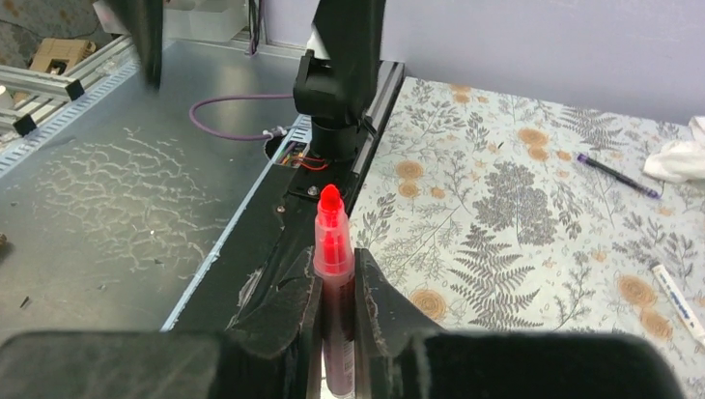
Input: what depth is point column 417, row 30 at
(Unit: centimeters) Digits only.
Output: 76.2
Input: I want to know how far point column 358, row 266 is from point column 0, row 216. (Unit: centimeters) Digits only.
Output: 58.5
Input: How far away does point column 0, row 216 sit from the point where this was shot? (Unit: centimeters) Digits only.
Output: 50.4
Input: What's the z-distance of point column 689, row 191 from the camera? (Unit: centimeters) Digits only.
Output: 58.6
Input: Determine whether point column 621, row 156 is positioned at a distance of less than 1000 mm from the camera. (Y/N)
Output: Y
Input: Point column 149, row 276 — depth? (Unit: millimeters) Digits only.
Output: 451
